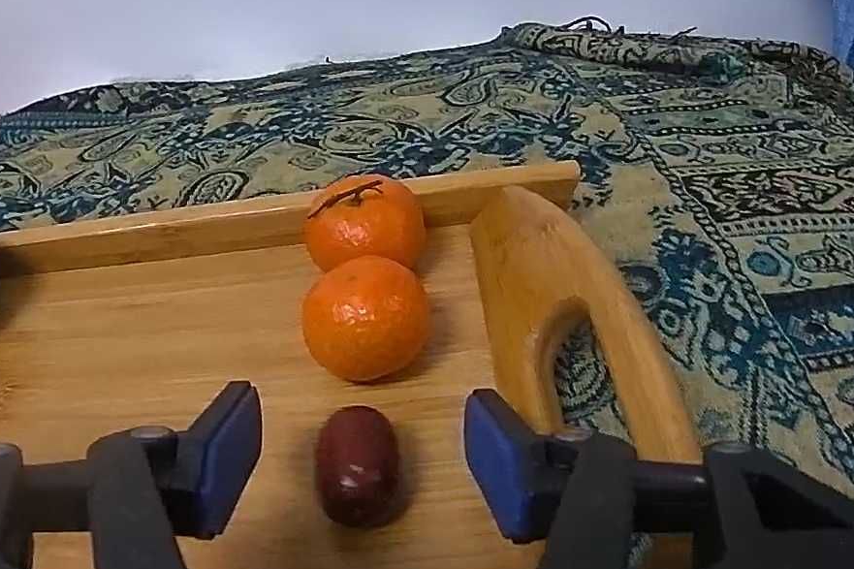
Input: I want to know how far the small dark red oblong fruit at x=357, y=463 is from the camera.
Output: It's roughly 6.3 in from the lens.
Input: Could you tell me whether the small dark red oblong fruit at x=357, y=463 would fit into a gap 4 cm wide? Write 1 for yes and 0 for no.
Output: 1
